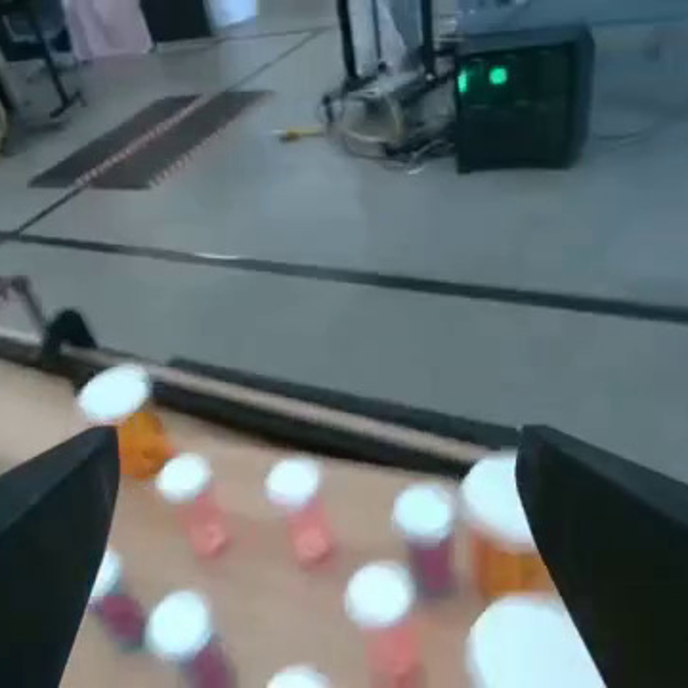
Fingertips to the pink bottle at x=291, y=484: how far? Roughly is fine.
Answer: 22 centimetres
